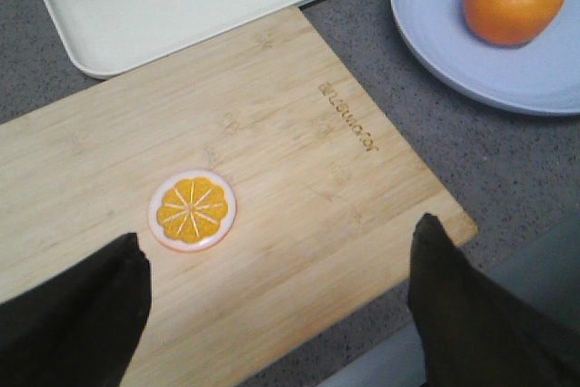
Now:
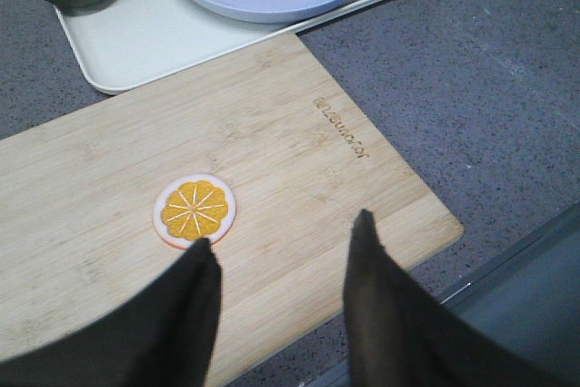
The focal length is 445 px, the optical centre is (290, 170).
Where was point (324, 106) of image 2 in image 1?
[330, 92]
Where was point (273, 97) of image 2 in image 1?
[274, 82]
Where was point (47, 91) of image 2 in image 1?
[32, 74]
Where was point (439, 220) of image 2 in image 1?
[453, 220]
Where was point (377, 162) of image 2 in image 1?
[387, 156]
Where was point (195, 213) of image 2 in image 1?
[193, 213]
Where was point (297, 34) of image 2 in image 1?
[301, 8]
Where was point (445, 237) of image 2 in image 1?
[458, 238]
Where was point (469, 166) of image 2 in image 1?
[485, 157]
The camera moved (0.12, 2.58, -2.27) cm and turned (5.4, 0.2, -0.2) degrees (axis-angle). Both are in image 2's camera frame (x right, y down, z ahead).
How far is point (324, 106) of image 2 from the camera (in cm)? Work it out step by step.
Match in image 1: (330, 92)
Lens distortion: small
With the camera's turn undone = (330, 92) rotated by (-5.4, -0.2, 0.2) degrees = (328, 135)
Shift in y = 135 - 106 = 29 px
Pixels from centre = 135 - 170 = -35 px
Depth = (focal length · move down - pixels from centre · move ahead) / shift = (445 · 2.58 - (-35) · (-2.27)) / 29 = (1148.1 - 79.45) / 29 = 1068.65 / 29 = 36.9 cm
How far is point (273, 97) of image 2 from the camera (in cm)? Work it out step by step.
Match in image 1: (274, 82)
Lens distortion: small
With the camera's turn undone = (274, 82) rotated by (-5.4, -0.2, 0.2) degrees = (273, 125)
Shift in y = 125 - 97 = 28 px
Pixels from centre = 125 - 170 = -45 px
Depth = (focal length · move down - pixels from centre · move ahead) / shift = (445 · 2.58 - (-45) · (-2.27)) / 28 = (1148.1 - 102.15) / 28 = 1045.95 / 28 = 37.4 cm
